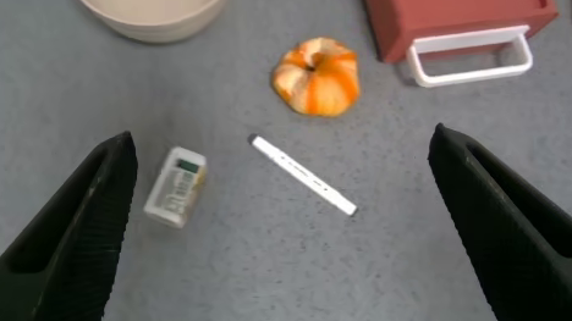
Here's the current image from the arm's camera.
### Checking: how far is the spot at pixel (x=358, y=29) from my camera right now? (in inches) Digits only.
21.5

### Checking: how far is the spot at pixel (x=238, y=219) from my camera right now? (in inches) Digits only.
17.8

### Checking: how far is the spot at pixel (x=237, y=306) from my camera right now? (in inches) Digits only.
16.8

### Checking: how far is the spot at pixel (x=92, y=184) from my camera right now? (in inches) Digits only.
3.4

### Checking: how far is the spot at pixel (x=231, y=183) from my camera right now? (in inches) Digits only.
18.3

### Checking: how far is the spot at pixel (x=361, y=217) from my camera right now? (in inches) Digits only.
18.6

